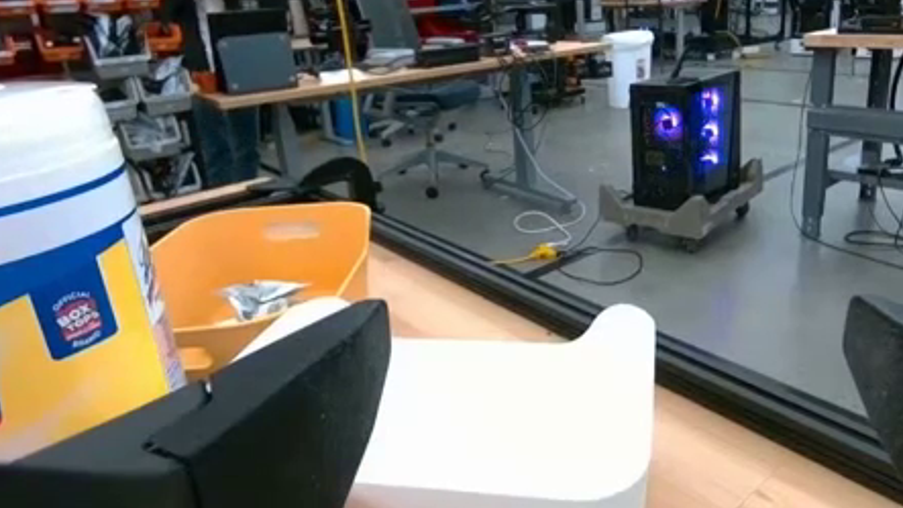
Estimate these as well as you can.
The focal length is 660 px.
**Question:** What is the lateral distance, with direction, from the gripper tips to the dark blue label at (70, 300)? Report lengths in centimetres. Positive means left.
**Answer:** 13.2

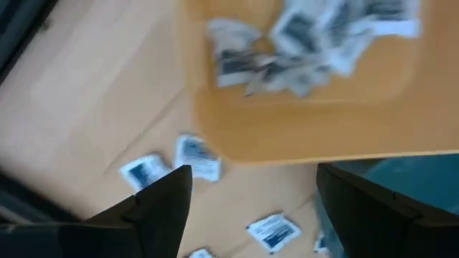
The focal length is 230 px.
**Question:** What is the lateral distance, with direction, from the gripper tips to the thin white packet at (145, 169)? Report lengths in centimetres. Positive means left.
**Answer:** 9.7

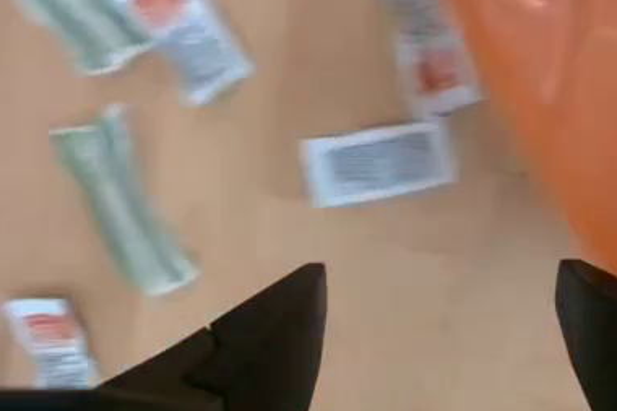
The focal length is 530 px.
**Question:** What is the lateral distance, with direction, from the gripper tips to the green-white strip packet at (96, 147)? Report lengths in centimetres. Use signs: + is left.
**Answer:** 13.9

